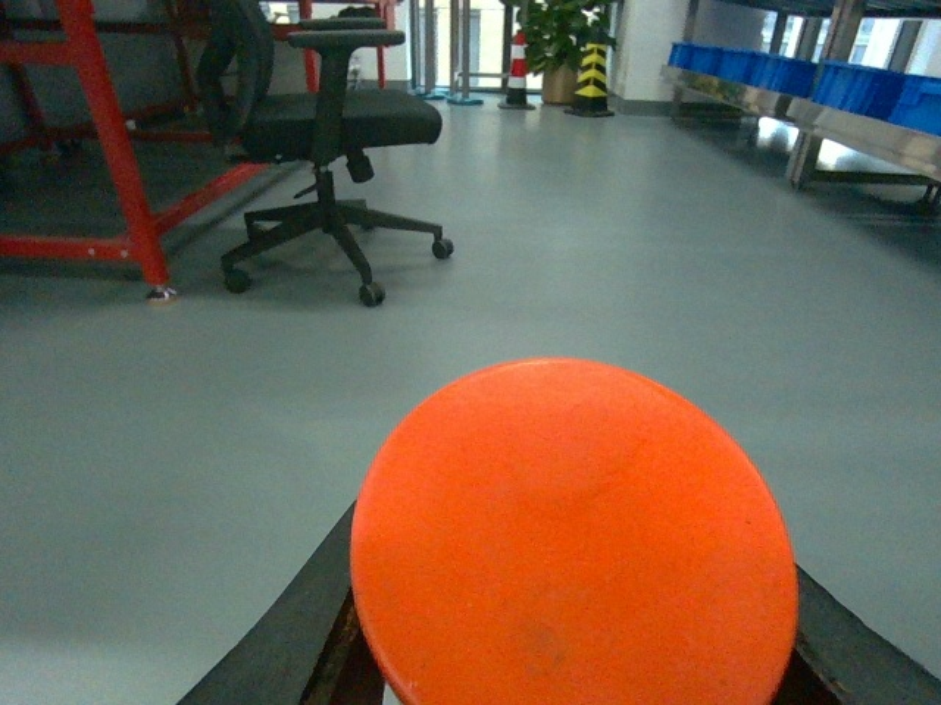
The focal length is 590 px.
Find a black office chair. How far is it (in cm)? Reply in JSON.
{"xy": [330, 138], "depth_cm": 131.0}
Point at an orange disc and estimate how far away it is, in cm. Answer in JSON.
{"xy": [575, 535], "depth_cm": 6.2}
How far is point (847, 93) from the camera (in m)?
2.041
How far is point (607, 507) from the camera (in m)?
0.063
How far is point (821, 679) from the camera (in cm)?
6.2
